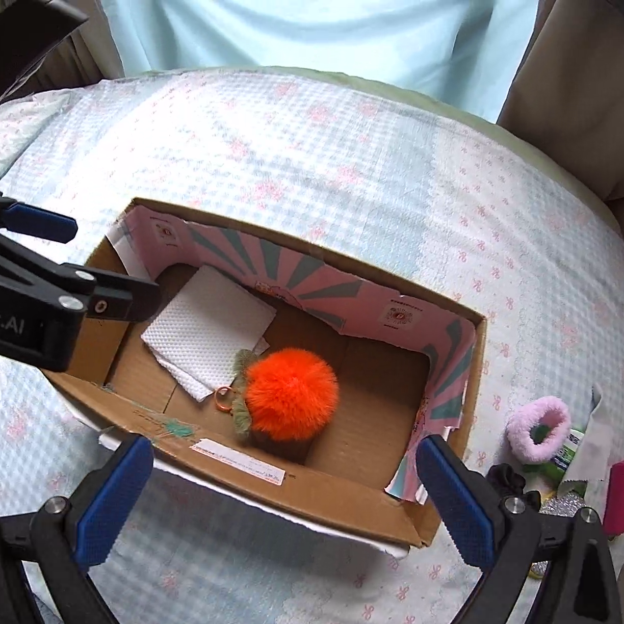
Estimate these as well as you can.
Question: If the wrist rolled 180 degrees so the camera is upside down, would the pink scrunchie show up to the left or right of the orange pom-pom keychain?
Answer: left

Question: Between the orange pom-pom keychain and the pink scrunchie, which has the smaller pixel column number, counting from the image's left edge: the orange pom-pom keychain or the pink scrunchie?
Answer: the orange pom-pom keychain

